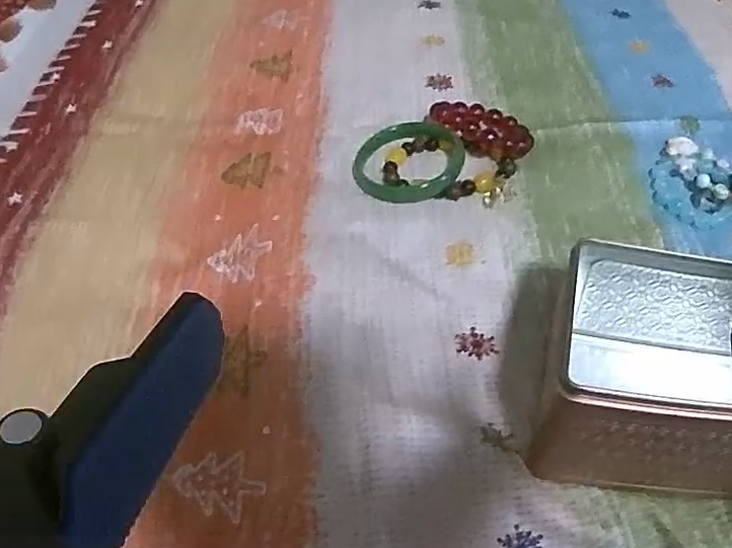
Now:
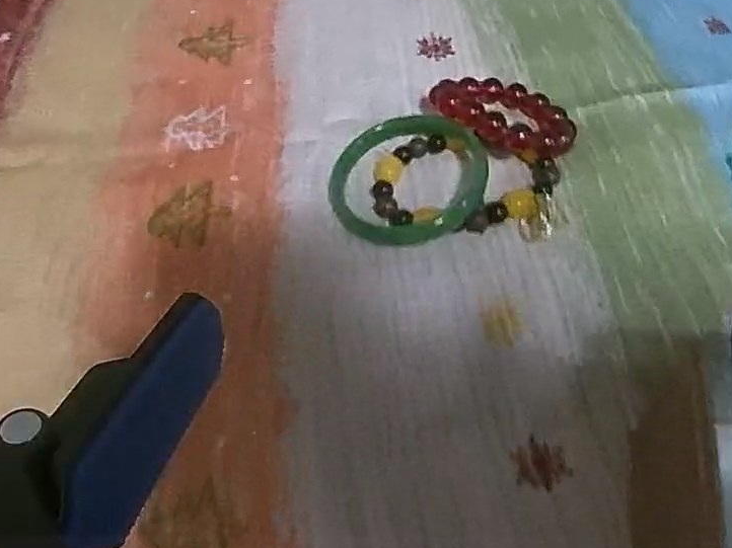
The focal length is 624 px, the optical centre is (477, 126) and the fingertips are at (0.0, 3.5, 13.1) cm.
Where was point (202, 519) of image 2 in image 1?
[234, 354]
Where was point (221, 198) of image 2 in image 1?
[276, 162]
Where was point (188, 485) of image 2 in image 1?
[228, 332]
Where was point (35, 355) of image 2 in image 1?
[128, 250]
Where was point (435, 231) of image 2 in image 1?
[423, 195]
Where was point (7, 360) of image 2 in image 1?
[104, 252]
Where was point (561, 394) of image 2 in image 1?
[496, 303]
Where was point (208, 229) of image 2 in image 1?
[265, 180]
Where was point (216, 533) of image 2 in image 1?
[243, 362]
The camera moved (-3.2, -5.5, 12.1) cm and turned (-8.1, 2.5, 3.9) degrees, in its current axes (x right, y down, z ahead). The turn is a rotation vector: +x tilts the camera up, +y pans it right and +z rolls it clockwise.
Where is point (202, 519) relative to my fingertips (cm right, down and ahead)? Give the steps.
Same point in image 1: (234, 354)
Lens distortion: too large to triangulate
Depth: about 17.0 cm
Right of the camera: about -9.6 cm
Down from the camera: about 13.7 cm
From the fingertips = (right, down, depth) - fingertips = (-9.6, 13.7, 17.0) - (0.0, 3.5, 13.1) = (-9.6, 10.2, 3.9) cm
Would the fingertips close on that exact spot? no
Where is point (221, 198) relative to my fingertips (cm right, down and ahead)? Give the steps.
Same point in image 1: (276, 162)
Lens distortion: large, but it mostly cancels out here
Without the rotation = (276, 162) rotated by (8.1, -2.5, -3.9) degrees = (245, 88)
Parallax in y = 88 - 198 = -110 px
Pixels from centre = 88 - 126 = -38 px
Depth = (focal length * move down - pixels from centre * move ahead) / parallax = (624 * (-5.5) - (-38) * 12.1) / (-110) = (-3432 - (-459.8)) / (-110) = -2972.2 / (-110) = 27.0 cm
Right of the camera: about -11.8 cm
Down from the camera: about 3.3 cm
From the fingertips = (right, down, depth) - fingertips = (-11.8, 3.3, 27.0) - (0.0, 3.5, 13.1) = (-11.8, -0.2, 13.9) cm
Would the fingertips close on that exact spot? no
